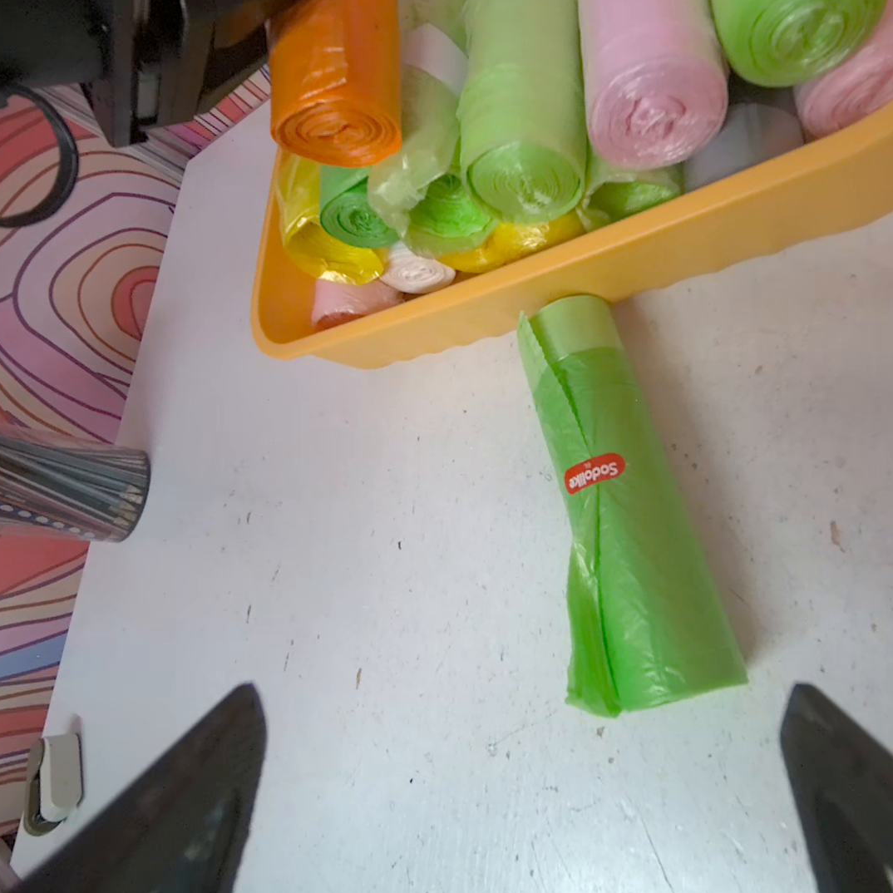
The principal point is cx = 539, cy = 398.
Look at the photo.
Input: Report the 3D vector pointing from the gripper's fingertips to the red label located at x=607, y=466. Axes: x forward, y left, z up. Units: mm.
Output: [112, -31, 27]
